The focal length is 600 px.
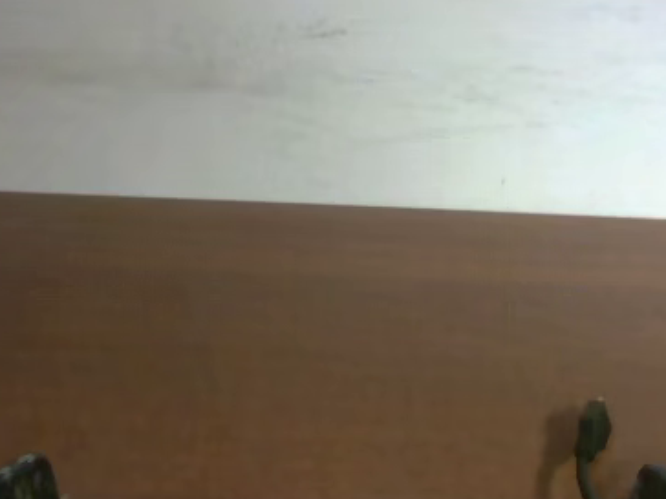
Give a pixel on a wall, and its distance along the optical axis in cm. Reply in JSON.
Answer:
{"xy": [354, 63], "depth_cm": 57.1}

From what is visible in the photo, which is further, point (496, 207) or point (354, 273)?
point (496, 207)

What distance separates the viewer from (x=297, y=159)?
617 millimetres

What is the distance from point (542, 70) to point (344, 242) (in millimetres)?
247

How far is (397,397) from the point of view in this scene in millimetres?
366

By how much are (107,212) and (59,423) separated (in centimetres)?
30.3

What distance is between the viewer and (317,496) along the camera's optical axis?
0.298 metres

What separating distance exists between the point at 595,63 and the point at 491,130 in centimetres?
11.1

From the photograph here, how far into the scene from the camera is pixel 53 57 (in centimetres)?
58.9

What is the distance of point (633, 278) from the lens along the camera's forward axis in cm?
50.3

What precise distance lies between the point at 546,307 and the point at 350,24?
1.014 feet

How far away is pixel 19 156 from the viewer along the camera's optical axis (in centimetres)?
63.7

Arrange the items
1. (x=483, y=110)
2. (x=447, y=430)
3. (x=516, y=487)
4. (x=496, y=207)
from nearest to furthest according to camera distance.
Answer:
(x=516, y=487)
(x=447, y=430)
(x=483, y=110)
(x=496, y=207)

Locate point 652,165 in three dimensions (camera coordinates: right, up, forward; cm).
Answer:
(32.4, 8.5, 59.3)

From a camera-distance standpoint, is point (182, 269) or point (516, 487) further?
point (182, 269)

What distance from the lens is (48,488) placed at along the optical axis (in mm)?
91

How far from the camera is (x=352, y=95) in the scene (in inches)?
23.00

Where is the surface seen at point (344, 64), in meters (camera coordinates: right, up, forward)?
(0.012, 0.174, 0.573)
